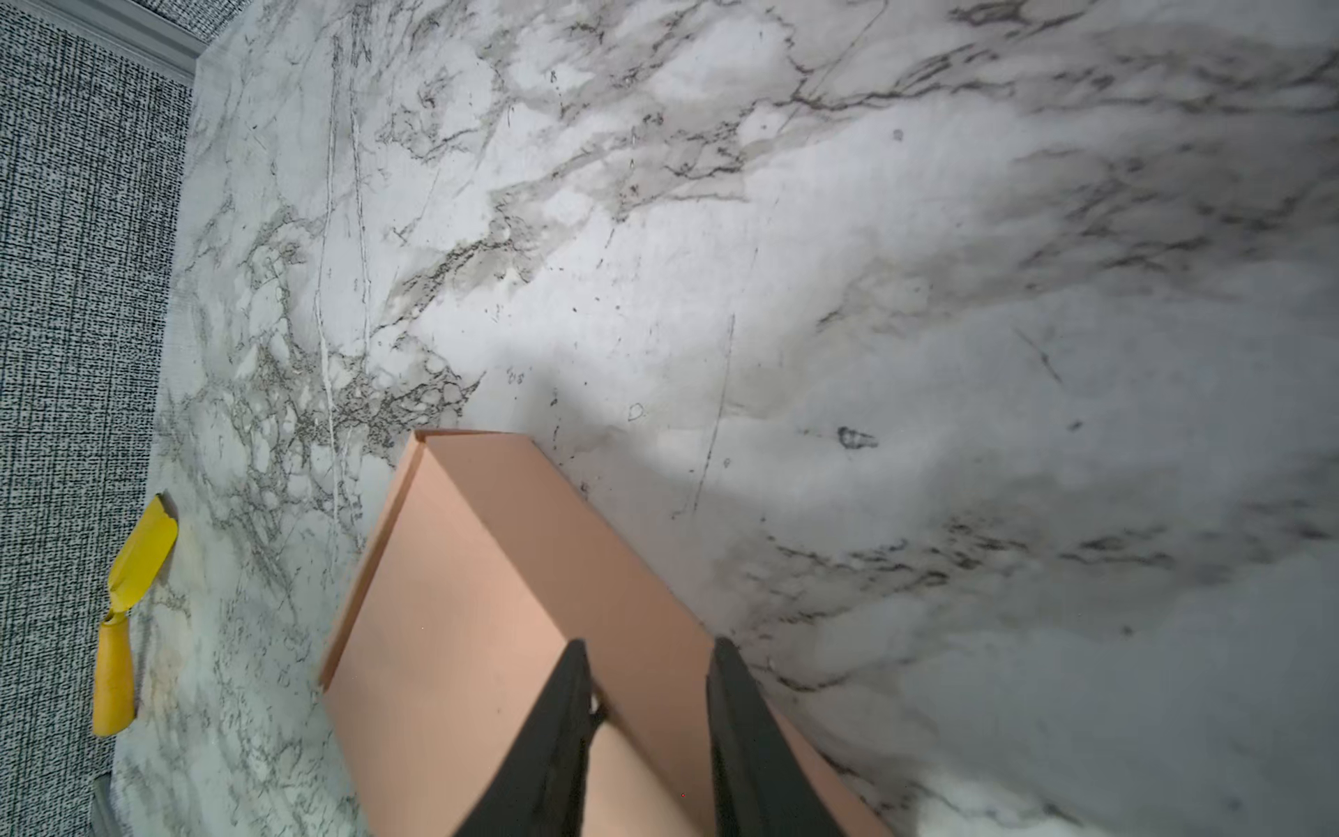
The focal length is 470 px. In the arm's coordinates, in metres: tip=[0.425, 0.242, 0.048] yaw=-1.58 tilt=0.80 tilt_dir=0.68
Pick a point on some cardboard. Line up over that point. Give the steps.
Cardboard: at (495, 570)
Spot straight below the gripper: (655, 673)
Offset right in the picture: about -0.039 m
Offset up in the picture: about 0.016 m
Picture right, in the arm's axes = (cos(yaw), sin(yaw)) = (cos(-1.58), sin(-1.58)) = (-0.009, -1.000)
Picture up, in the arm's axes = (-sin(yaw), cos(yaw)) = (1.000, -0.009)
Move = offset right * picture right + offset up * picture up = -0.039 * (-0.009, -1.000) + 0.016 * (1.000, -0.009) = (0.016, 0.039) m
Goal = tip + move = (0.425, 0.242) + (0.016, 0.039) = (0.441, 0.281) m
Distance to move = sqrt(0.016^2 + 0.039^2) = 0.042 m
Lined up before the move (within 0.02 m)? 0.042 >= 0.02, so no
